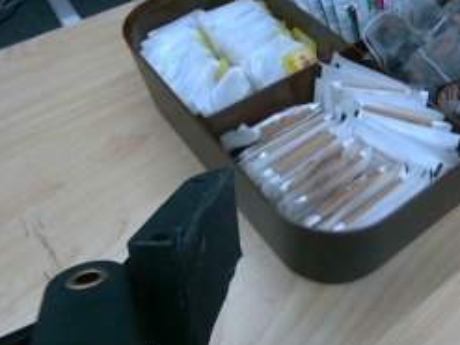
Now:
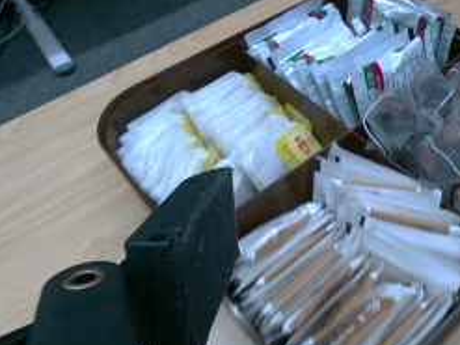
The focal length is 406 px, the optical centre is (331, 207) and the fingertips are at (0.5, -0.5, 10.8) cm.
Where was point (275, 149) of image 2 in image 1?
[282, 63]
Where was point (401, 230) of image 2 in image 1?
[390, 121]
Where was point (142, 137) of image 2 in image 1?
[161, 43]
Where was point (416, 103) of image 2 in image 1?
[411, 24]
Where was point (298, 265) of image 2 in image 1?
[296, 143]
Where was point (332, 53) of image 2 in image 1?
out of view
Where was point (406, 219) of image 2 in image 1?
[395, 113]
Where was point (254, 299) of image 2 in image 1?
[257, 167]
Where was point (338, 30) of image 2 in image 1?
out of view
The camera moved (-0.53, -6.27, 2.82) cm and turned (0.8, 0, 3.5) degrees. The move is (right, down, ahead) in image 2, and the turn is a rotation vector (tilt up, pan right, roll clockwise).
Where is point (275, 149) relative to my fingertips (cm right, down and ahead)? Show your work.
Same point in image 1: (282, 63)
Lens distortion: small
Corrected for the turn = (282, 63) rotated by (-0.8, 0, -3.5) degrees = (274, 73)
Disparity in y = 73 - 149 = -76 px
Pixels from centre = 73 - 207 = -134 px
Depth = (focal length * move down - pixels from centre * move ahead) / disparity = (406 * (-6.27) - (-134) * 2.82) / (-76) = (-2545.62 - (-377.88)) / (-76) = -2167.74 / (-76) = 28.5 cm
Right of the camera = (x - centre x) * depth / focal length = (275 - 331) * 28.5 / 406 = -3.9 cm
Down from the camera = (y - centre y) * depth / focal length = (149 - 207) * 28.5 / 406 = -4.1 cm
Offset = (right, down, depth) - fingertips = (-3.9, -4.1, 28.5) - (0.5, -0.5, 10.8) = (-4.4, -3.6, 17.7) cm
If I closed now, would that point be between the fingertips? no
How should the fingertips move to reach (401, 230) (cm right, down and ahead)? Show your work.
Same point in image 1: (390, 121)
Lens distortion: small
Corrected for the turn = (390, 121) rotated by (-0.8, 0, -3.5) degrees = (385, 123)
Disparity in y = 123 - 230 = -107 px
Pixels from centre = 123 - 207 = -84 px
Depth = (focal length * move down - pixels from centre * move ahead) / disparity = (406 * (-6.27) - (-84) * 2.82) / (-107) = (-2545.62 - (-236.88)) / (-107) = -2308.74 / (-107) = 21.6 cm
Right of the camera = (x - centre x) * depth / focal length = (401 - 331) * 21.6 / 406 = 3.7 cm
Down from the camera = (y - centre y) * depth / focal length = (230 - 207) * 21.6 / 406 = 1.2 cm
Offset = (right, down, depth) - fingertips = (3.7, 1.2, 21.6) - (0.5, -0.5, 10.8) = (3.2, 1.7, 10.8) cm
If I closed now, would that point be between the fingertips? no
